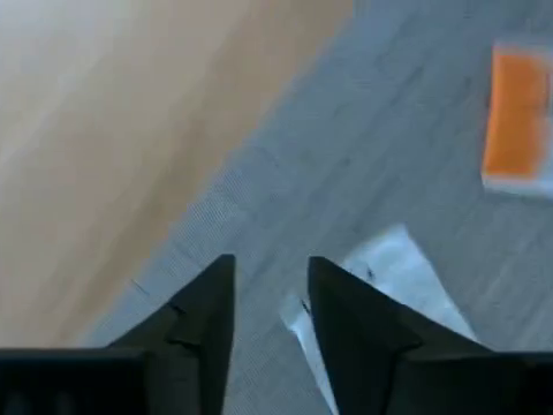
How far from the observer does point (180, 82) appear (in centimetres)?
17.0

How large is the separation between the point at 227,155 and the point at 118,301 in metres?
0.080

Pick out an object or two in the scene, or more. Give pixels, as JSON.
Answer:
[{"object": "white sachet", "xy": [386, 283]}]

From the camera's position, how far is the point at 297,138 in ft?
0.555

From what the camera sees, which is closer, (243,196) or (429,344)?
(429,344)

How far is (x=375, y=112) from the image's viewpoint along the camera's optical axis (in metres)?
0.172

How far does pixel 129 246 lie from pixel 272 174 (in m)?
0.071

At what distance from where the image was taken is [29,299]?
0.506ft

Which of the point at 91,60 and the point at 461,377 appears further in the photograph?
the point at 91,60

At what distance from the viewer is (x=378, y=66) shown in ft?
0.576

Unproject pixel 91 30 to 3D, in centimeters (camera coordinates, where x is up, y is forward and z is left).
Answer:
(8.5, 17.1, 8.8)

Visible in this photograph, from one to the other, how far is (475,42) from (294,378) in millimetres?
171

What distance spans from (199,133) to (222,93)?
0.070 ft

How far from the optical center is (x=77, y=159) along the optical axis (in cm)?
16.3

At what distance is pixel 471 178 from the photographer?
0.560 ft

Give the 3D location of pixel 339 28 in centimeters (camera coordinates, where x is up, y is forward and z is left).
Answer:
(8.4, 17.7, -2.9)

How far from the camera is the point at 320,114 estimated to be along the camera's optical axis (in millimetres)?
171
